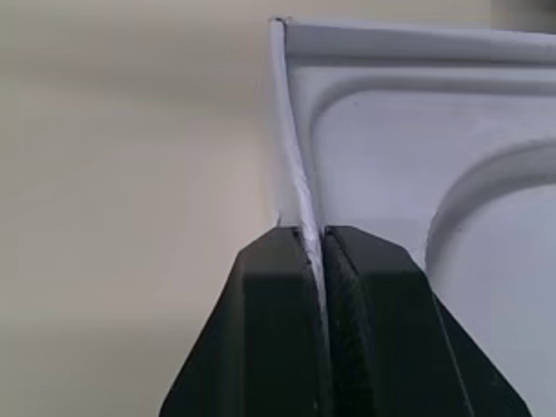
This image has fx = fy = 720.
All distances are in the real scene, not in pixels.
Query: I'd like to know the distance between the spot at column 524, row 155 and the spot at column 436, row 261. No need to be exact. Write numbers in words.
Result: twenty-three millimetres
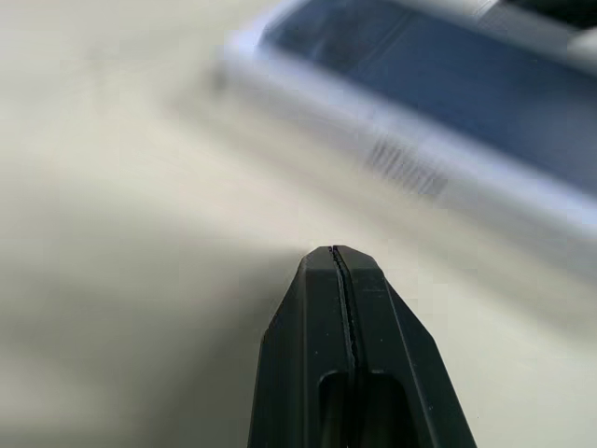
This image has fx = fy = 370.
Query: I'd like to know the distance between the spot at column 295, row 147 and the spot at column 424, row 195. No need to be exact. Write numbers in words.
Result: forty-two millimetres
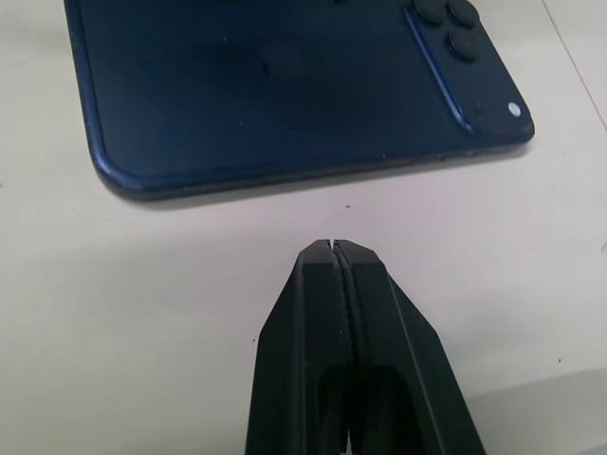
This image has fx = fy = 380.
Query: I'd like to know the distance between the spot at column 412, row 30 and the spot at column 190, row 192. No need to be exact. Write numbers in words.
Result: one hundred nineteen millimetres
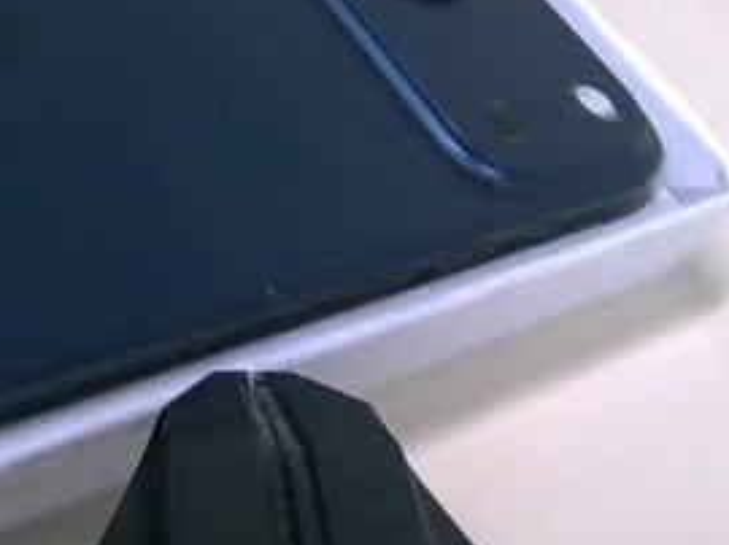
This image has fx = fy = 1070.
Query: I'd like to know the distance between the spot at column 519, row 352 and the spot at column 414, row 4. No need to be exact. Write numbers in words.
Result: fifty-six millimetres
